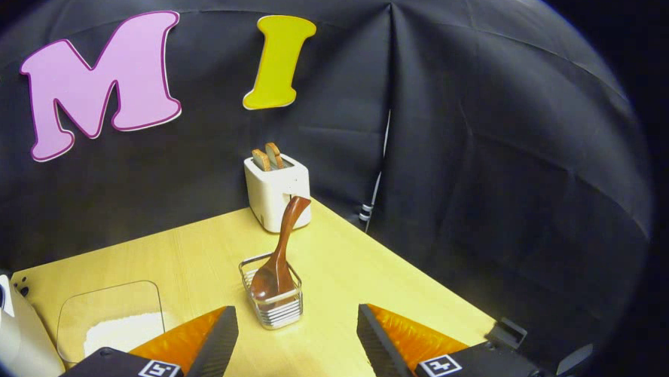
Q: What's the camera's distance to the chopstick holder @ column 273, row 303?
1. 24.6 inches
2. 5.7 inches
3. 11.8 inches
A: 3.
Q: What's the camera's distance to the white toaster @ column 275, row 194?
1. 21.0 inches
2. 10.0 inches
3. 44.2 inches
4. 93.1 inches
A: 1.
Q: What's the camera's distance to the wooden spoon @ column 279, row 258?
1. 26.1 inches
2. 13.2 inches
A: 2.
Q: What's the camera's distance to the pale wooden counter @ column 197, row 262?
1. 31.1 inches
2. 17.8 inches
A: 2.
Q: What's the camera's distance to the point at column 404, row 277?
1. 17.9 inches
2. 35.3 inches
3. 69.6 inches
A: 1.
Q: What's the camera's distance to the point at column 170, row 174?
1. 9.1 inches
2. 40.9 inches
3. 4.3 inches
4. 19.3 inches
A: 4.
